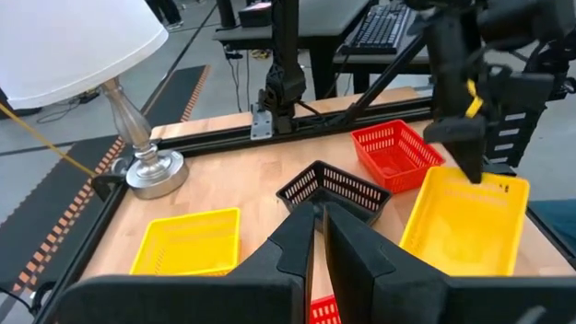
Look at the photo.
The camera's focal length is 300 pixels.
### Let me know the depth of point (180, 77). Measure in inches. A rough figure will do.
136 inches

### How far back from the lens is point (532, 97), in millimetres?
316 millimetres

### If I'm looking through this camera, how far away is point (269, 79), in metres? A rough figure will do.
0.63 metres

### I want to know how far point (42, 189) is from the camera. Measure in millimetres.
2212 millimetres

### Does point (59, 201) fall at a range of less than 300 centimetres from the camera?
yep

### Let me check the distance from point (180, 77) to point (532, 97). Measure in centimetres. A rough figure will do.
360 centimetres

